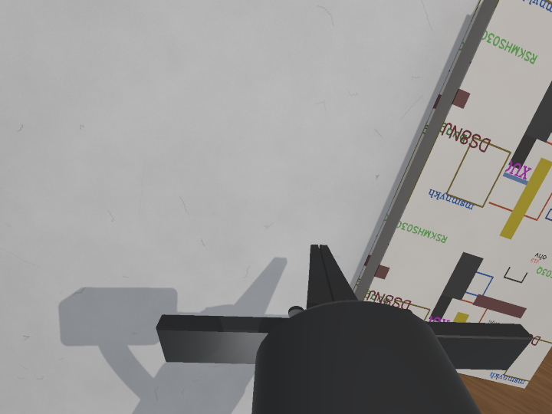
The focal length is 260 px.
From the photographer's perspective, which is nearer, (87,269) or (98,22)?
(98,22)

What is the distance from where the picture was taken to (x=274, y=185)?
0.16 metres

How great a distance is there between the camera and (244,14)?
14.1 cm

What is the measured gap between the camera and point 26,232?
15.8 centimetres

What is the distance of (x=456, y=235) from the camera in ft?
0.54

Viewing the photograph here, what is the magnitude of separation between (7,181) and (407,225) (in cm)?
24.1

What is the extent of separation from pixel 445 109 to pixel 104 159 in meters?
0.20

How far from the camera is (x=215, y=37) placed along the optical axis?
0.14m

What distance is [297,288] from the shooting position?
183 millimetres

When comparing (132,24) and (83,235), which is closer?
(132,24)

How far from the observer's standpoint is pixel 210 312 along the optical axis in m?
0.18

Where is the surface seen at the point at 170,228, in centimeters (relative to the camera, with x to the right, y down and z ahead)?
(-6.8, 1.4, 16.5)

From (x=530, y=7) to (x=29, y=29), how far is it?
0.27 meters

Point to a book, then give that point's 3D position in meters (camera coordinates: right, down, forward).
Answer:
(480, 192), at (0.126, -0.009, 0.159)

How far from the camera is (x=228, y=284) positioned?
0.18 meters

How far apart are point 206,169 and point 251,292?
0.09 meters

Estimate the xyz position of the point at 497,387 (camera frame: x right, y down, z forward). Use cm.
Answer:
(19.1, 15.5, 22.1)
